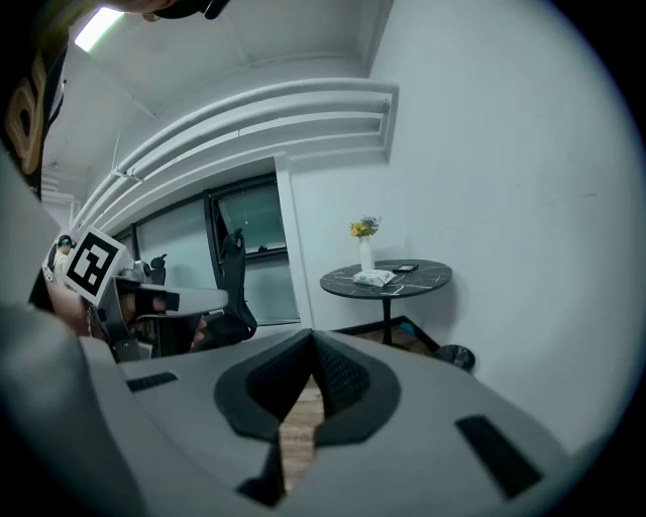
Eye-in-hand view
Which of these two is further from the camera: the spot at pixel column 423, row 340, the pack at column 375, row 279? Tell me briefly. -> The spot at pixel column 423, row 340.
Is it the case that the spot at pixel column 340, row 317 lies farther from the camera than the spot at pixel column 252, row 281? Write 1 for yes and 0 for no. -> 0
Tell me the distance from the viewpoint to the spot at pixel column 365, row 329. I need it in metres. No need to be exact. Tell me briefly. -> The spot at pixel column 365, row 329 sits about 1.4 m away.
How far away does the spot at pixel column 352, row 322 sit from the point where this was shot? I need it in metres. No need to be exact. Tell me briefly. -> Depth: 1.4 m.
